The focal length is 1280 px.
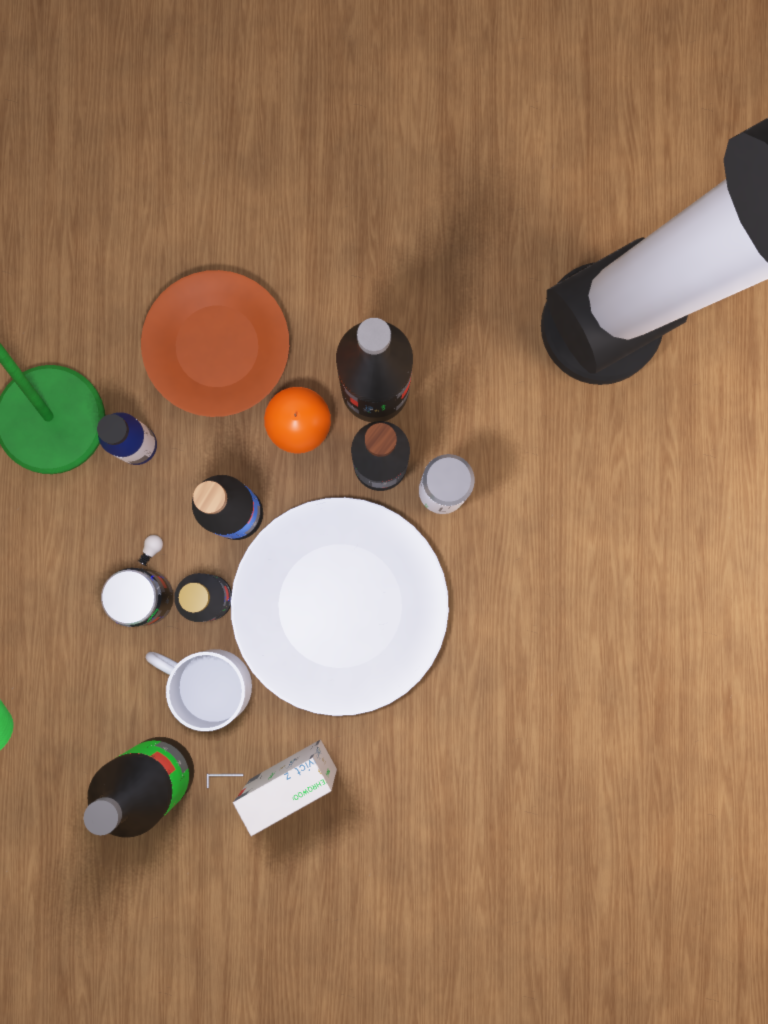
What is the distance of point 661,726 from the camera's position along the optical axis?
1423mm

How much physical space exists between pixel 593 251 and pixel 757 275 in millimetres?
562

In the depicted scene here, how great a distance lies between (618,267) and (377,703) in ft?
1.754

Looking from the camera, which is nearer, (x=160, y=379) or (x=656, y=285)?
(x=656, y=285)

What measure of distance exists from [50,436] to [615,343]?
62.3 centimetres

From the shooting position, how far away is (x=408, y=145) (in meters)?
1.467

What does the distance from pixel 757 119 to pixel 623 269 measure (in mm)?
441

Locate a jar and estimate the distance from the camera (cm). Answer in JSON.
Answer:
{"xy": [137, 597], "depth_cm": 132.6}

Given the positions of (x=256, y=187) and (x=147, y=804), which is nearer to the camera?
(x=147, y=804)

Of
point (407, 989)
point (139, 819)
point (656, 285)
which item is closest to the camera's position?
point (656, 285)

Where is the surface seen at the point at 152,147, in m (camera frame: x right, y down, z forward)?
(-0.264, -0.416, 1.466)

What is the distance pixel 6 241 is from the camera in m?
1.458

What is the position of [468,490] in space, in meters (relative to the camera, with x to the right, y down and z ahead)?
(0.086, -0.022, 1.306)

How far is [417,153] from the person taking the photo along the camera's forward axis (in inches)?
57.72

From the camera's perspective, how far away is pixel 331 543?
143.1 cm

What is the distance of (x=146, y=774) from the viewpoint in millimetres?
1220

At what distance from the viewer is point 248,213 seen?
4.793 feet

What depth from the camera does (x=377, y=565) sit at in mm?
1430
